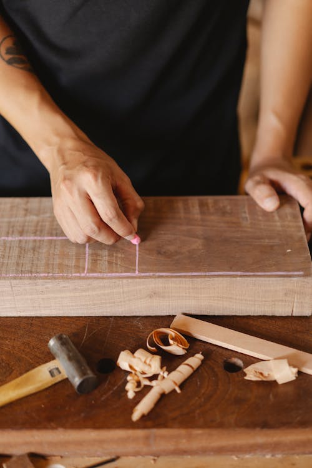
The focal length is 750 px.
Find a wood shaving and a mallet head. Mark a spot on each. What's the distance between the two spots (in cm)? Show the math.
Wood shaving: pixel (166, 385), depth ≈ 90.9 cm
Mallet head: pixel (73, 364), depth ≈ 91.4 cm
Difference across the image ≈ 11.7 cm
Depth difference = 91.4 - 90.9 = 0.5 cm
Distance = √(difference across the image² + depth difference²) = √(11.7² + 0.5²) = 11.7 cm
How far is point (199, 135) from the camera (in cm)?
131.8
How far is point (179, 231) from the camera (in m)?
1.045
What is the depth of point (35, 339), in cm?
98.3
